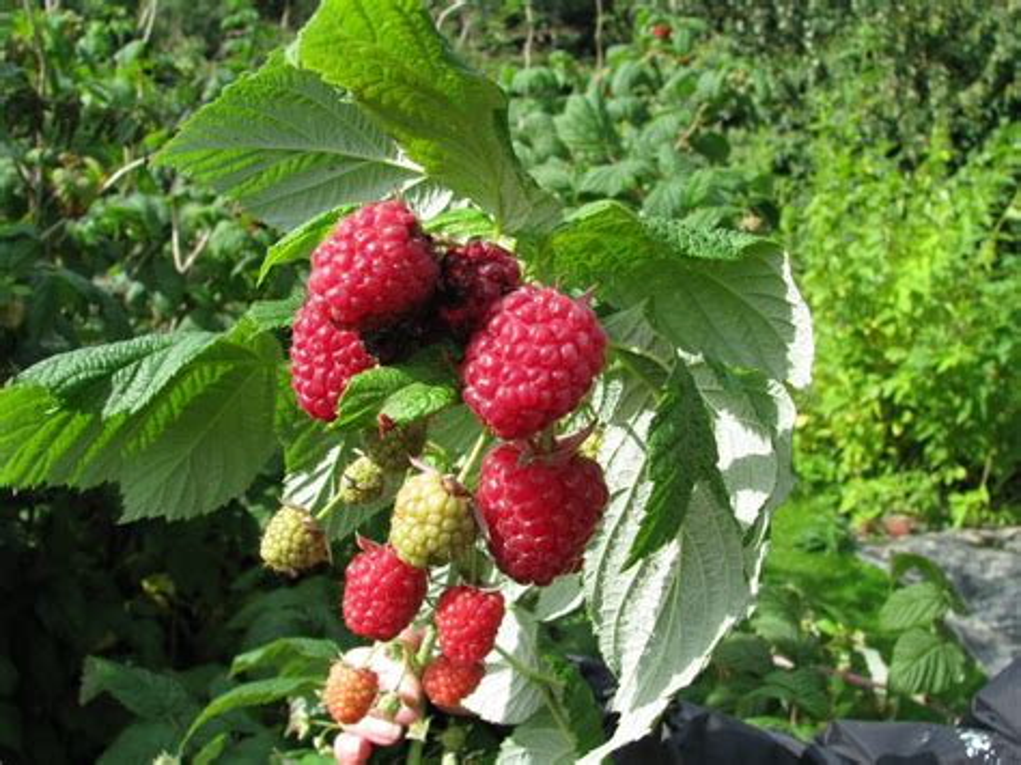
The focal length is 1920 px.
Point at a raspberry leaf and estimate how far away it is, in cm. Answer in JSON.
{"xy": [692, 561], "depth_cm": 32.3}
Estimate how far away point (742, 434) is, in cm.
32.0
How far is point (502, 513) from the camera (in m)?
0.303
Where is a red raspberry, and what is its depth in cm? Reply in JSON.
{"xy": [533, 360], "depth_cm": 28.2}
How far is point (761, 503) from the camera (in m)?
0.316
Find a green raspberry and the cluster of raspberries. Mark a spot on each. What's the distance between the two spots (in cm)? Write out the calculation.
Green raspberry: at (431, 520), depth ≈ 30.6 cm
Cluster of raspberries: at (496, 386), depth ≈ 28.5 cm
Gap in the image plane ≈ 2.4 cm
Depth gap = 30.6 - 28.5 = 2.1 cm
Total distance = √(gap in the image plane² + depth gap²) = √(2.4² + 2.1²) = 3.2 cm
